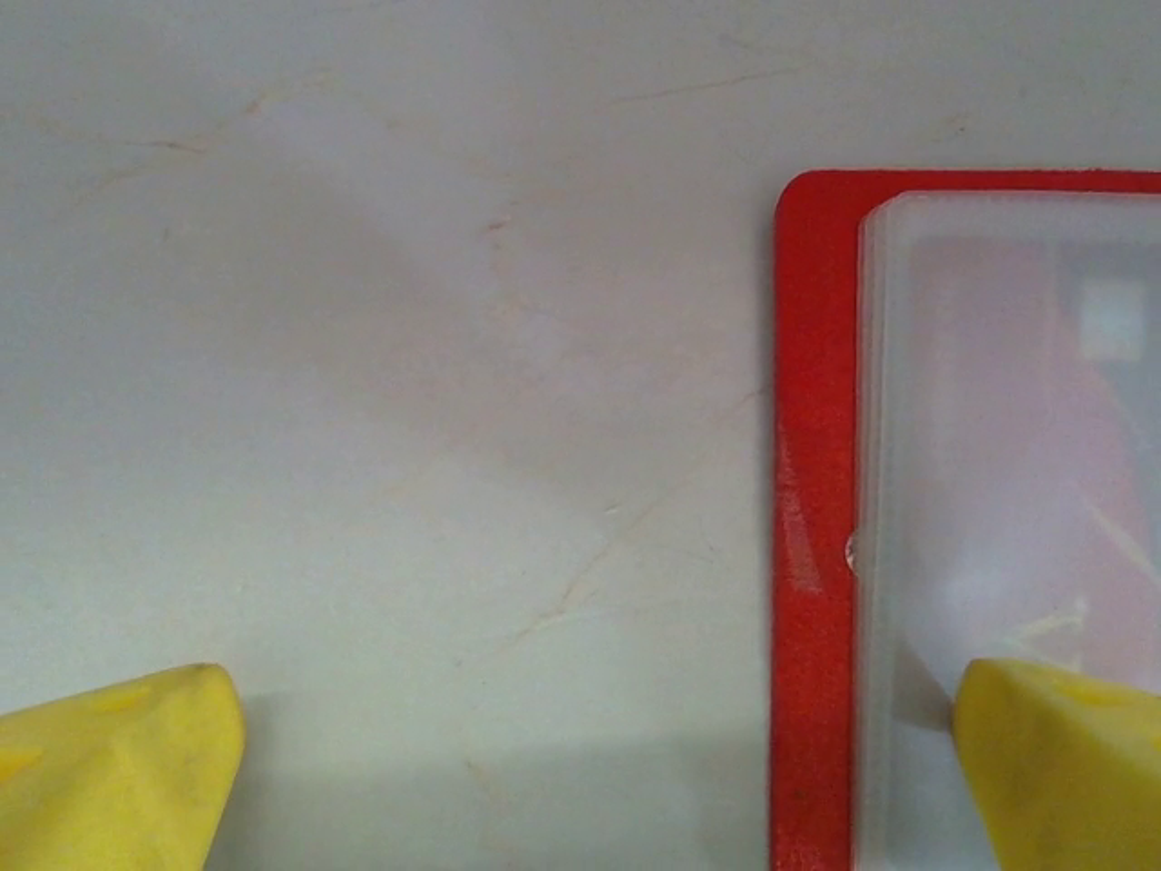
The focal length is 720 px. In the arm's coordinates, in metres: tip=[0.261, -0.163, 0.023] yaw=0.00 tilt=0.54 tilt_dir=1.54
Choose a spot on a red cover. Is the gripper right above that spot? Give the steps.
Red cover: at (824, 207)
Where the gripper would land: (592, 683)
Gap right in the picture ~ 0.035 m
Gap up in the picture ~ 0.069 m
Picture right, in the arm's axes = (cos(yaw), sin(yaw)) = (cos(0.00), sin(0.00)) = (1.000, 0.000)
Picture up, in the arm's axes = (-sin(yaw), cos(yaw)) = (0.000, 1.000)
Move = gap right * picture right + gap up * picture up = 0.035 * (1.000, 0.000) + 0.069 * (0.000, 1.000) = (0.035, 0.069) m
Goal = tip + move = (0.261, -0.163) + (0.035, 0.069) = (0.296, -0.094) m
Distance to move = sqrt(0.035**2 + 0.069**2) = 0.077 m
Lined up (within 0.02 m)? 0.077 >= 0.02, so no
